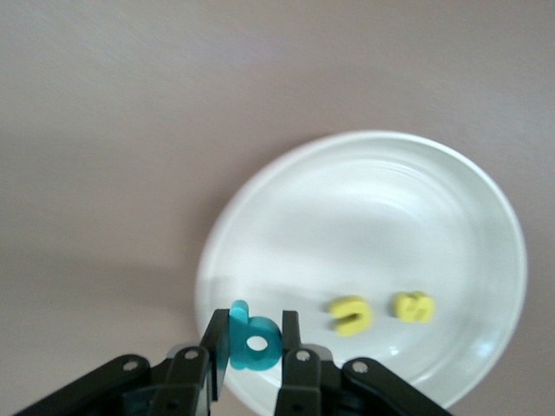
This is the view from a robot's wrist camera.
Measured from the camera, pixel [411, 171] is 19.9 cm away.
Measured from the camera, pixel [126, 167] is 19.8 cm away.
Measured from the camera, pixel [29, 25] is 17.9 cm away.
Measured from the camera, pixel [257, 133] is 19.9 cm away.
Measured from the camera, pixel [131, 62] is 18.7 cm away.
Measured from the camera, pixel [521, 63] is 20.0 cm away.
